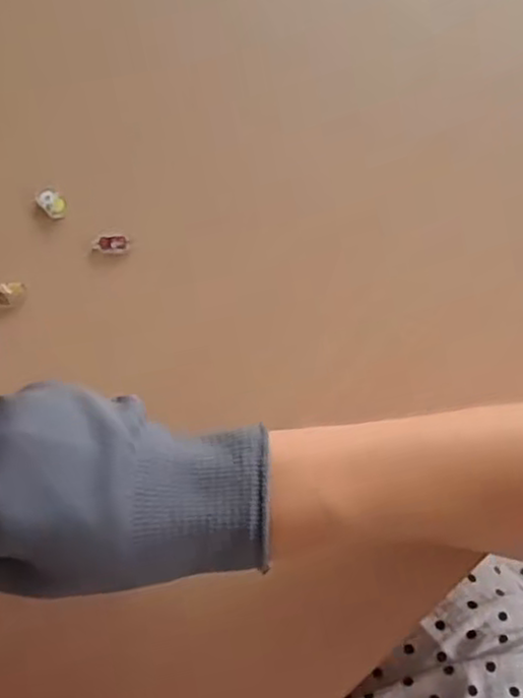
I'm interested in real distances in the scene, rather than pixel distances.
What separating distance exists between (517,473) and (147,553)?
0.141 meters

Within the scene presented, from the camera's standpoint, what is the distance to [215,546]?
26.1 centimetres

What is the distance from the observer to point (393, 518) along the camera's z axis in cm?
26.6

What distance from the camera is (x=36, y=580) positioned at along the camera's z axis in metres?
0.253

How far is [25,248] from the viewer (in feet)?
1.182

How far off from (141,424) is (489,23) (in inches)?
11.84

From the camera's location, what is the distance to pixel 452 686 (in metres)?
0.461

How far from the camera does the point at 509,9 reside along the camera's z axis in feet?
1.381

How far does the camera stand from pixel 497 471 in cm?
27.0

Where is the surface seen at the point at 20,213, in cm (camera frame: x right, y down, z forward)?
(-12.1, -6.6, 36.7)

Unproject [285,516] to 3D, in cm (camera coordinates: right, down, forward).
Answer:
(0.9, 6.2, 26.0)

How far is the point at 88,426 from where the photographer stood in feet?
0.848

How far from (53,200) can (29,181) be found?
19mm

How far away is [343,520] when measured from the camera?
26.2 cm

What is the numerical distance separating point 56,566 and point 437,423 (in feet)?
0.512

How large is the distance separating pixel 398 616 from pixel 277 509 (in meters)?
0.099

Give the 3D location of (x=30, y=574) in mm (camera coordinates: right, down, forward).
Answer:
(-83, 82, 250)
